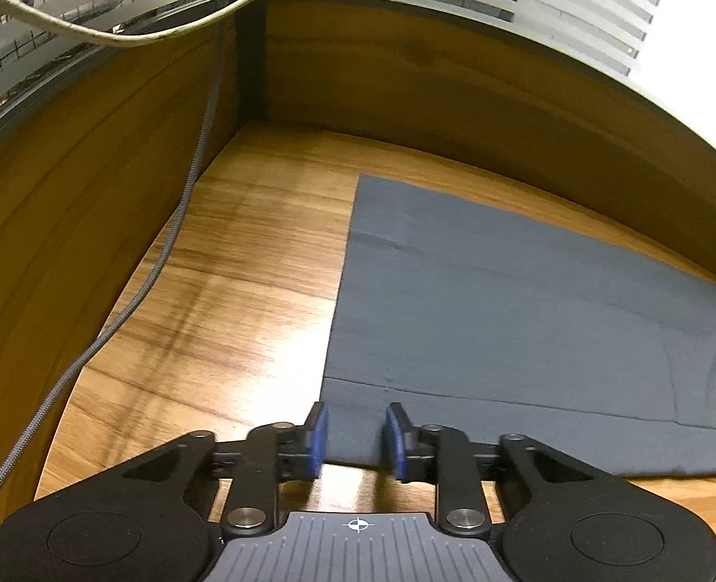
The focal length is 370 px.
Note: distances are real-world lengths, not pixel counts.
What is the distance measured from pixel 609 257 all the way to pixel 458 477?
0.944 ft

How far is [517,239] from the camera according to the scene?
26.2 cm

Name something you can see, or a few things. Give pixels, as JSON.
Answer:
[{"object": "braided cable", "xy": [162, 252]}]

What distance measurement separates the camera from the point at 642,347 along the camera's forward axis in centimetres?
22.0

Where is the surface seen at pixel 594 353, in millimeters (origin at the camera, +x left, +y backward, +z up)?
(-159, -211, -40)

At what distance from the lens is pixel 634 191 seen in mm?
296

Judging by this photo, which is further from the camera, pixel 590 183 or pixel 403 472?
pixel 590 183

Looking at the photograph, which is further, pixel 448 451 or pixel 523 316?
pixel 523 316

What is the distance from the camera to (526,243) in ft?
0.86

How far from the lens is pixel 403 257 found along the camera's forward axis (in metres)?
0.24

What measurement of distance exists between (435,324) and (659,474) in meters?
0.19

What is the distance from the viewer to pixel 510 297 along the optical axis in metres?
0.23

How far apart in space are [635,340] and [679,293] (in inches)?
4.80

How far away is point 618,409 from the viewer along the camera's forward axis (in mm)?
188

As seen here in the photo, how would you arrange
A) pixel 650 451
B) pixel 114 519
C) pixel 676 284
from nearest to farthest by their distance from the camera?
1. pixel 114 519
2. pixel 650 451
3. pixel 676 284

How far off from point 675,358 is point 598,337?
9.8 centimetres

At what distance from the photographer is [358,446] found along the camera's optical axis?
16.2cm

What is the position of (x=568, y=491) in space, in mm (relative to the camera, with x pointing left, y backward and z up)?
(-45, -61, -42)
